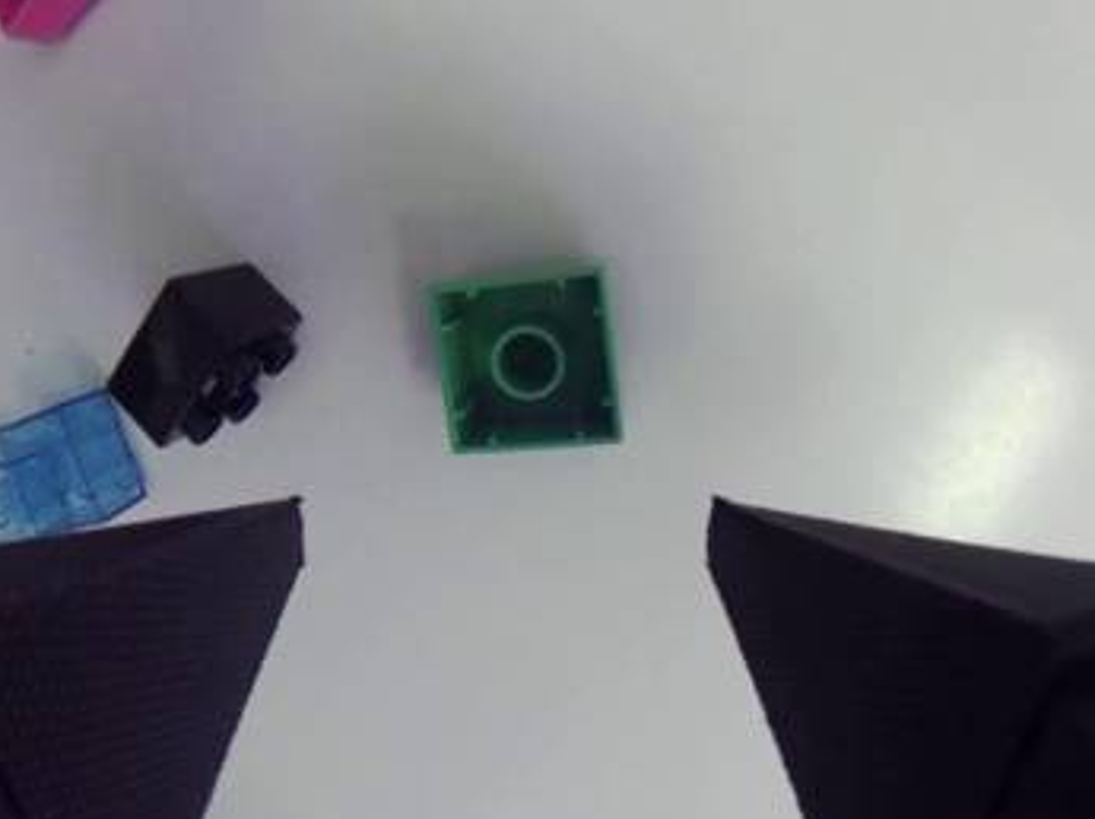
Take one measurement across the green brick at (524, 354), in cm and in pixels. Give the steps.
True size ≈ 3.3 cm
Endpoints: (515, 275), (535, 445)
Size in pixels = √((535 - 515)² + (445 - 275)²) = 171 px
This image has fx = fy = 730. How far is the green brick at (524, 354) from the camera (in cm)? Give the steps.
Distance = focal length × true size / size in pixels = 730 × 3.3 / 171 = 14.1 cm
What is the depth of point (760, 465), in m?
0.15
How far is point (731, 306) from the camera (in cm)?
14.2
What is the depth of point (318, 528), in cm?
16.9
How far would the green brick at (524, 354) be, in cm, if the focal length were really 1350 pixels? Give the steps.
Distance = focal length × true size / size in pixels = 1350 × 3.3 / 171 = 26.1 cm
